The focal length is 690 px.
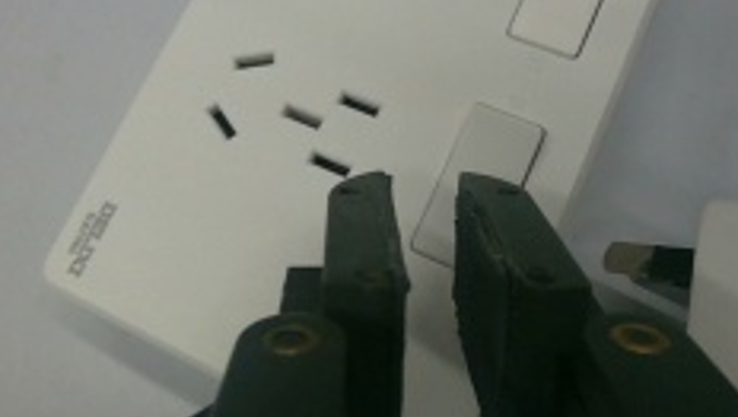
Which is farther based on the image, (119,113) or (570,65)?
(119,113)

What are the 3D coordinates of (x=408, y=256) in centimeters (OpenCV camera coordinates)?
(0.6, 0.8, 11.3)

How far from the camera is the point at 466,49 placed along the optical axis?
130 millimetres

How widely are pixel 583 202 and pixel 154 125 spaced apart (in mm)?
88

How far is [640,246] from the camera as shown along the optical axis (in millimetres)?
125

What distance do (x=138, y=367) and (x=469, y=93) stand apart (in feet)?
0.296

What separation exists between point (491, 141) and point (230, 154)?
49 mm

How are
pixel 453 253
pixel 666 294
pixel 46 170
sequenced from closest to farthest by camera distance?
1. pixel 453 253
2. pixel 666 294
3. pixel 46 170

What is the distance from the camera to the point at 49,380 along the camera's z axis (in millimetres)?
151

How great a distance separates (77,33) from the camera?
0.569ft

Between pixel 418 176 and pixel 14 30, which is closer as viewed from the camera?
pixel 418 176

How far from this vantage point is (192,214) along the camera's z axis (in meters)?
0.130

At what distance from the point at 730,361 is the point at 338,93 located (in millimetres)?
79

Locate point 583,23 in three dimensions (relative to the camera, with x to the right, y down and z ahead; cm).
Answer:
(4.0, -3.4, 12.7)

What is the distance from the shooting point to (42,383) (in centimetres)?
15.1

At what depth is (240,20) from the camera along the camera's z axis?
139 mm

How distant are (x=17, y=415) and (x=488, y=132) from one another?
117mm

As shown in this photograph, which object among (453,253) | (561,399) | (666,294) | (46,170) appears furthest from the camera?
(46,170)

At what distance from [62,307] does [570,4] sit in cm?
12.5

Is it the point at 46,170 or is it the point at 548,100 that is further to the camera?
the point at 46,170

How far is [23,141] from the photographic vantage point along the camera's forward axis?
168mm

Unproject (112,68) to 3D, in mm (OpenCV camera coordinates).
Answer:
(-63, -35, 169)

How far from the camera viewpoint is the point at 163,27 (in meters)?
0.170
